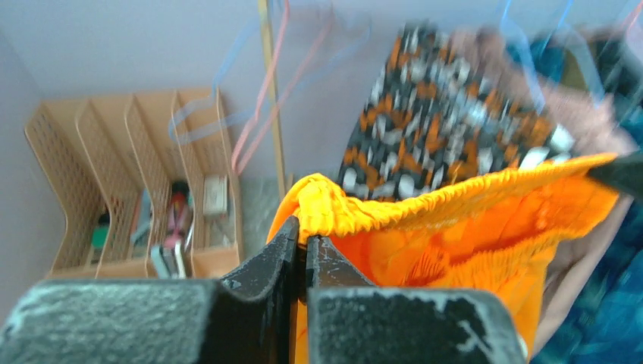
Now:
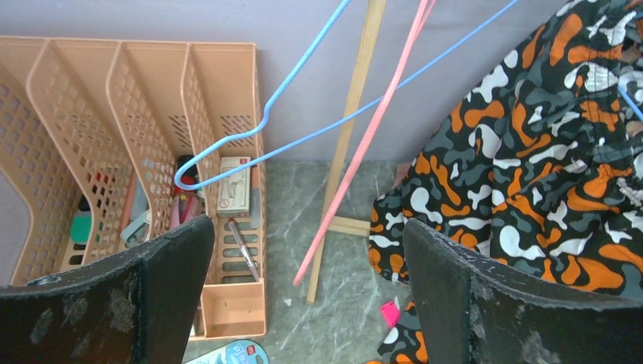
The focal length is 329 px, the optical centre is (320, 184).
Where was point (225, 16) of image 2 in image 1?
[198, 72]
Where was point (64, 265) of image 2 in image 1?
[87, 265]
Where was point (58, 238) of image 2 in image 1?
[82, 244]
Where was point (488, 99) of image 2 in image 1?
[376, 101]
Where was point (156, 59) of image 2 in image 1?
[155, 104]
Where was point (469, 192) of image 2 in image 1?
[380, 166]
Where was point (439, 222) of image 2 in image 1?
[366, 193]
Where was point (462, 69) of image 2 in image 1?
[361, 89]
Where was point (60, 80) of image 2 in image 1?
[93, 123]
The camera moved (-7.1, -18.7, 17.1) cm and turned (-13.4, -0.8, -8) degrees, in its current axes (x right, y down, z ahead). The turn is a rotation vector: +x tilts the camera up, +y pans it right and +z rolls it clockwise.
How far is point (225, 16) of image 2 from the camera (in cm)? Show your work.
Match in image 1: (198, 72)
Lens distortion: small
With the camera's turn undone = (198, 72) rotated by (13.4, 0.8, 8) degrees = (213, -41)
Disparity in y = -41 − 16 = -57 px
Pixels from centre = -41 − 184 = -225 px
Depth = (focal length × move down − pixels from centre × move ahead) ÷ disparity = (329 × (-18.7) − (-225) × 17.1) ÷ (-57) = (-6152.3 − (-3847.5)) ÷ (-57) = -2304.8 ÷ (-57) = 40.4 cm
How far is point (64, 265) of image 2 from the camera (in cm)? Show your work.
Match in image 1: (87, 265)
Lens distortion: small
With the camera's turn undone = (87, 265) rotated by (13.4, 0.8, 8) degrees = (94, 155)
Disparity in y = 155 − 265 = -110 px
Pixels from centre = 155 − 184 = -29 px
Depth = (focal length × move down − pixels from centre × move ahead) ÷ disparity = (329 × (-18.7) − (-29) × 17.1) ÷ (-110) = (-6152.3 − (-495.9)) ÷ (-110) = -5656.4 ÷ (-110) = 51.4 cm
